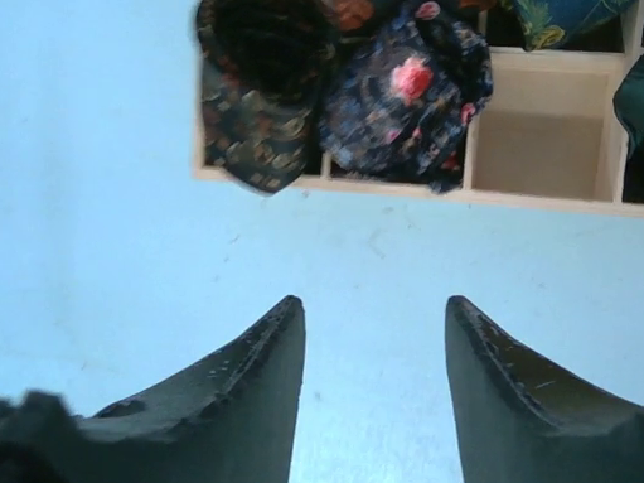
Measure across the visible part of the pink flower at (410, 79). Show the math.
Physical size ≈ 1.8 cm
Endpoints: (394, 93), (426, 67)
Size in pixels = √((426 - 394)² + (93 - 67)²) = 41 px
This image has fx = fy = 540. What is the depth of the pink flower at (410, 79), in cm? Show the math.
Depth = focal length · physical size / size in pixels = 540 · 1.8 / 41 = 23.7 cm
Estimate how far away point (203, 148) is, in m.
0.31
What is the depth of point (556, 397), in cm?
7.8
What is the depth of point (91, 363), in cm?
39.7
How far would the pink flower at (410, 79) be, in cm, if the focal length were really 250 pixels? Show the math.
Depth = focal length · physical size / size in pixels = 250 · 1.8 / 41 = 11.0 cm
